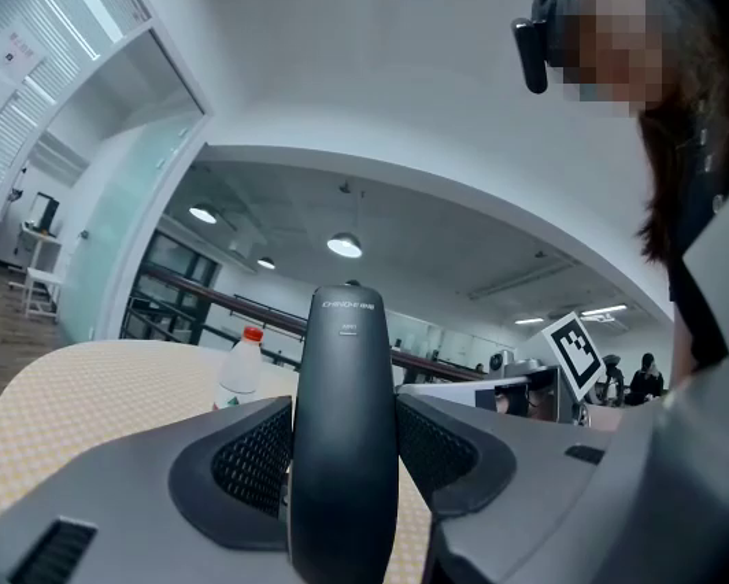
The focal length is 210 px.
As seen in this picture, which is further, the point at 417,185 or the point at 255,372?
the point at 417,185

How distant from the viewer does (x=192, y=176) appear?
9.694 feet

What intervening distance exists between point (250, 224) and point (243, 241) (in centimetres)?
43.5

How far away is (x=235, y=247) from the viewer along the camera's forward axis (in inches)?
153.79

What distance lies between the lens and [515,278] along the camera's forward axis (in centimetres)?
462.3

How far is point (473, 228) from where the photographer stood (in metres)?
3.51

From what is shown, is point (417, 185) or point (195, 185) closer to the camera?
point (417, 185)

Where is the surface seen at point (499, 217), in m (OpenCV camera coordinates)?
(1.003, -0.547, 1.360)

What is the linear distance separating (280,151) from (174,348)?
1.50 m

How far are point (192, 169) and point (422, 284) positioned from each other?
21.241ft

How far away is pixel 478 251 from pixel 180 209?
636.2 centimetres

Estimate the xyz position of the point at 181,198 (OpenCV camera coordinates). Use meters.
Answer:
(-3.661, -1.954, 3.042)

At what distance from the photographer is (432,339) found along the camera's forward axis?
6.26 m

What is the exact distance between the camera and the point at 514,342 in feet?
19.98

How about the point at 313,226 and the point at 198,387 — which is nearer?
the point at 198,387

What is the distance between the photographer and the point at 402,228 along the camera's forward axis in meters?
4.15

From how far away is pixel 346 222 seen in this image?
14.644 feet

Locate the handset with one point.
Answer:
(343, 448)
